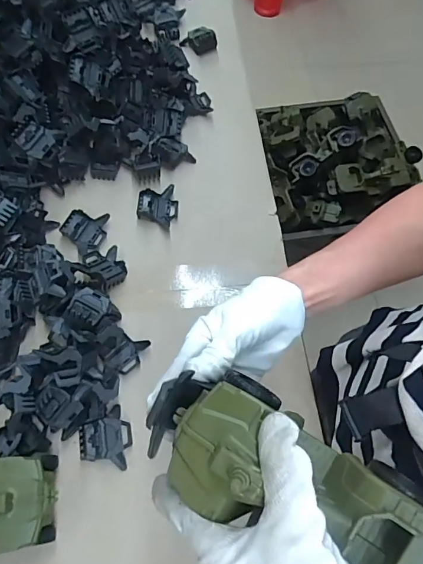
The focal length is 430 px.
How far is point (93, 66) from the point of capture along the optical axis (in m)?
0.623

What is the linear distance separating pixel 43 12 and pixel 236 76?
0.317 m

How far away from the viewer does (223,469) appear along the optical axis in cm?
25.2

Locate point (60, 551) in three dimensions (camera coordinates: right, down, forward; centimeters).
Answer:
(-15.5, 27.6, 43.8)

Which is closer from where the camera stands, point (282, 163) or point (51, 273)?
point (51, 273)

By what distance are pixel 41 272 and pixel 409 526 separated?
0.435m

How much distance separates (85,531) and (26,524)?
3.12 inches

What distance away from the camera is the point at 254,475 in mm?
246

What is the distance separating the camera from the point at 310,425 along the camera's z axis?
47.6 centimetres

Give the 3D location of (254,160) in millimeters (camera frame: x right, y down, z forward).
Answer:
(67, -188, 664)

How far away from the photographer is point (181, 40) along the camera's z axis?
0.757m

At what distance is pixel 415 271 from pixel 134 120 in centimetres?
47.0

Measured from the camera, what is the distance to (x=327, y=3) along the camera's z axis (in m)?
1.833

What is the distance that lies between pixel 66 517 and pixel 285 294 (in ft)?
1.097

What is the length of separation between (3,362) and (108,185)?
28.3cm

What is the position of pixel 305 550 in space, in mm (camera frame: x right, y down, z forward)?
(49, 140, 222)

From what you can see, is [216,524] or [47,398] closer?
[216,524]

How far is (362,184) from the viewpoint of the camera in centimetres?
100.5

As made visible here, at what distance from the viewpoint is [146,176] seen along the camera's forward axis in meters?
0.618

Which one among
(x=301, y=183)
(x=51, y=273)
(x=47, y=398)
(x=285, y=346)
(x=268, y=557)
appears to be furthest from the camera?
(x=301, y=183)

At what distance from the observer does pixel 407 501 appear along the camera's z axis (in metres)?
0.238

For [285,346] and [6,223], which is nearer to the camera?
[285,346]

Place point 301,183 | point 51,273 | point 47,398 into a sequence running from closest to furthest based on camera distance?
point 47,398, point 51,273, point 301,183
